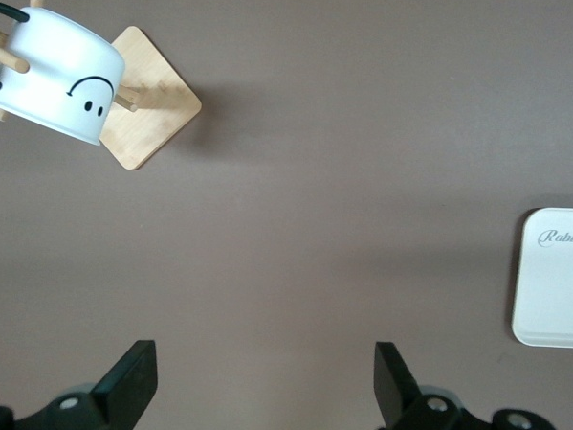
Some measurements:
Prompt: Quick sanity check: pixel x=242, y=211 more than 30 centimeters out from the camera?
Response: Yes.

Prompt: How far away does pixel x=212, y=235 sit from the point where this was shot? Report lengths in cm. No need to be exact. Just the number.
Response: 60

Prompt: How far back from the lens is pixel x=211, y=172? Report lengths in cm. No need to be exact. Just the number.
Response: 59

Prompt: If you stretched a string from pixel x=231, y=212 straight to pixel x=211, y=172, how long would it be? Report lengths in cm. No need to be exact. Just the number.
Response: 7

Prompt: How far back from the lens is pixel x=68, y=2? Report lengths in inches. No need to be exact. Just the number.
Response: 22

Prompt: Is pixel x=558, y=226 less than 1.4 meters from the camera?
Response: Yes.

